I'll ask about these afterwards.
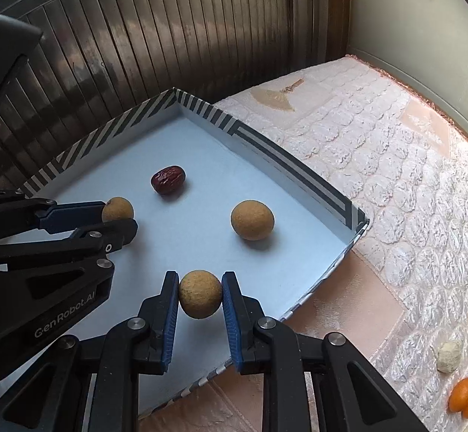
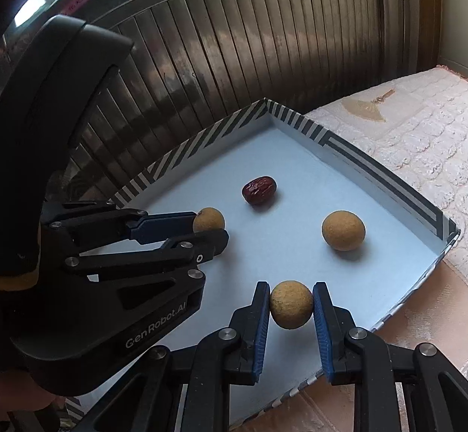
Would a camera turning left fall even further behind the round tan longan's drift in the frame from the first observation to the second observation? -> yes
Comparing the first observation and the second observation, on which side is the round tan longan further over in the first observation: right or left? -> left
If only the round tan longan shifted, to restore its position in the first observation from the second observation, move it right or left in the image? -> left
